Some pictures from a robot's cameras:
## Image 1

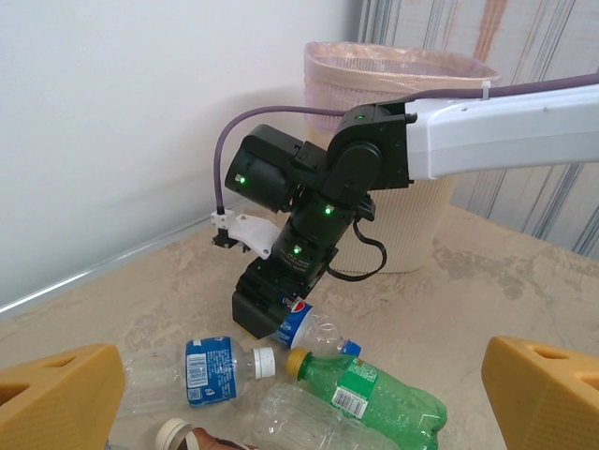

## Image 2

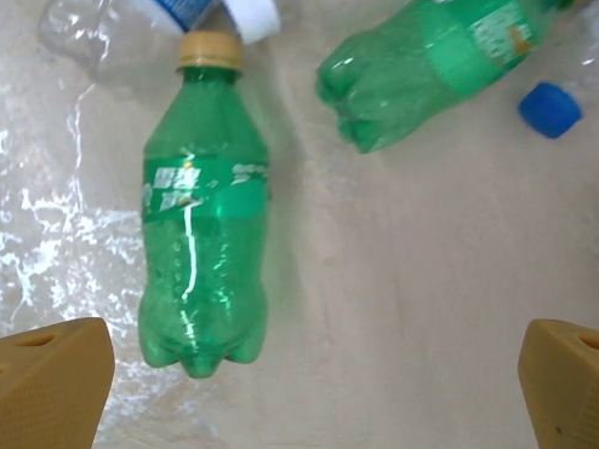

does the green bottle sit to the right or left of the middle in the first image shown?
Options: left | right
right
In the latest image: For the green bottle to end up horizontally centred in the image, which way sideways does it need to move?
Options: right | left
right
